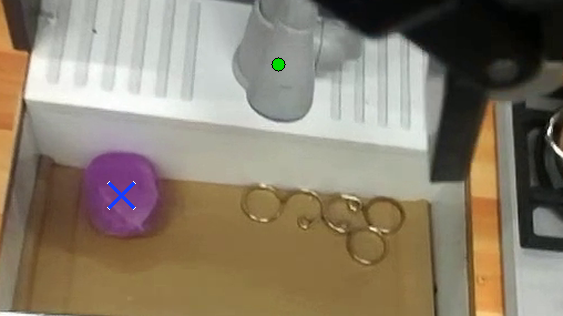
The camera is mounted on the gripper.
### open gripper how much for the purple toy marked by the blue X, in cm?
Close to 5.9 cm.

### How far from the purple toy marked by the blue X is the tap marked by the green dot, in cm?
Roughly 16.4 cm in a straight line.

